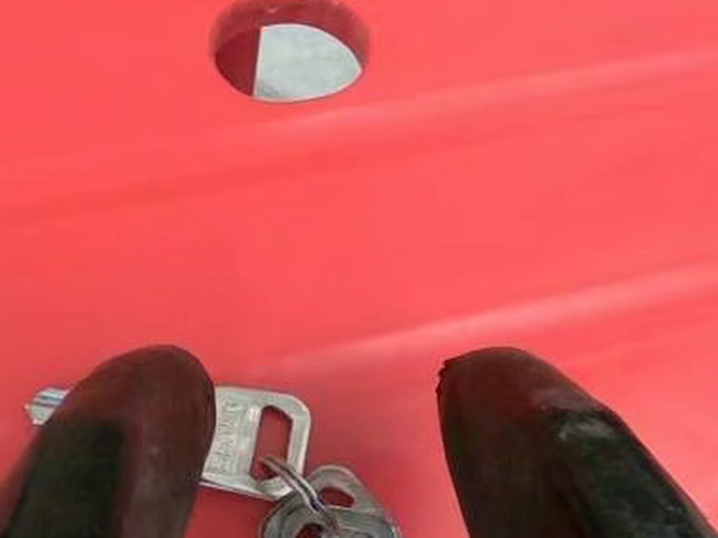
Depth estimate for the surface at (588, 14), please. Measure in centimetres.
Approximately 17 centimetres.
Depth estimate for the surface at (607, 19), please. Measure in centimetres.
Approximately 17 centimetres.
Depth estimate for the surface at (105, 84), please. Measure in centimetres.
Approximately 14 centimetres.
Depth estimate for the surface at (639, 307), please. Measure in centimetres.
Approximately 14 centimetres.
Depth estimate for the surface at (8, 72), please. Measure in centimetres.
Approximately 14 centimetres.
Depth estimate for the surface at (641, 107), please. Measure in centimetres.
Approximately 16 centimetres.
